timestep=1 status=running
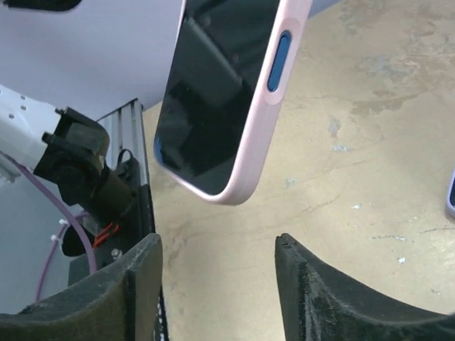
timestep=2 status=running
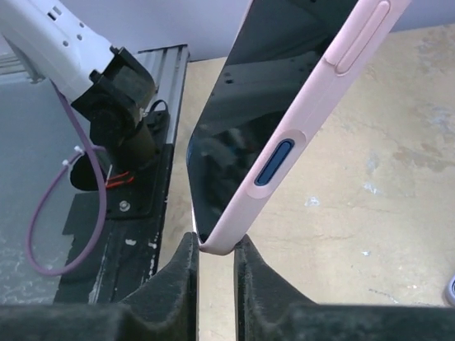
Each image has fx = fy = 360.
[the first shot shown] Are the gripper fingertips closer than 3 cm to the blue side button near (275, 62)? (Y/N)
N.

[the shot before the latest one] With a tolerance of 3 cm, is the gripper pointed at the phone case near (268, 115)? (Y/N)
N.

